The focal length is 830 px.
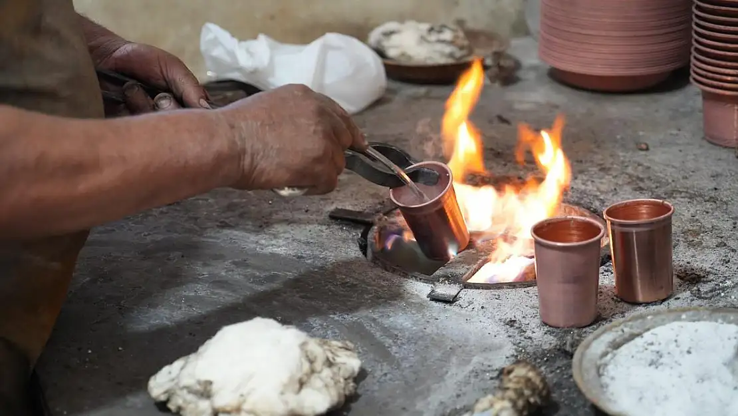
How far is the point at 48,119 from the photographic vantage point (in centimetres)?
149

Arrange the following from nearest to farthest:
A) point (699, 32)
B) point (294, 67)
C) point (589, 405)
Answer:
point (589, 405) → point (699, 32) → point (294, 67)

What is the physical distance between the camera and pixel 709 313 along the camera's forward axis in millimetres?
1760

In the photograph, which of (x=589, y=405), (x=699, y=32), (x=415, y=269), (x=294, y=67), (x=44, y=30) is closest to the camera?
(x=589, y=405)

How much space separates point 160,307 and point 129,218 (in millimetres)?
614

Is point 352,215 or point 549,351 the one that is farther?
point 352,215

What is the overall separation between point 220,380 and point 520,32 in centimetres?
346

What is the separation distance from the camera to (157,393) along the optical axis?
1.67 meters

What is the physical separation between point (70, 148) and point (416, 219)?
97cm

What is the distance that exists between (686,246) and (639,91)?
153 cm

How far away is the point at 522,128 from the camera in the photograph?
130 inches

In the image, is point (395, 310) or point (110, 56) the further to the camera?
point (110, 56)

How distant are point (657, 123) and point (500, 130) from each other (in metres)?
0.61

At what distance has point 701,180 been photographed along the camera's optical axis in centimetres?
270

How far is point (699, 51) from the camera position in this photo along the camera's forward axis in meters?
2.97

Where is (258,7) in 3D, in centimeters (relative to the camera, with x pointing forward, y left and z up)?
(427, 57, 103)

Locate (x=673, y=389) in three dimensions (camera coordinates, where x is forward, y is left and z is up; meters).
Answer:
(1.56, -0.57, -0.34)

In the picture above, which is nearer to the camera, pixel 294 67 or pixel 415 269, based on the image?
pixel 415 269

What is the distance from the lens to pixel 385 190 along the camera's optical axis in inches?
110

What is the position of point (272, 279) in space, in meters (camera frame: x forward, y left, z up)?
(2.21, 0.26, -0.19)

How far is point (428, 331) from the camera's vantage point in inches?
76.1

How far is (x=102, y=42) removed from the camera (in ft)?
8.29

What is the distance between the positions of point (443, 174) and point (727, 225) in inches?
33.1
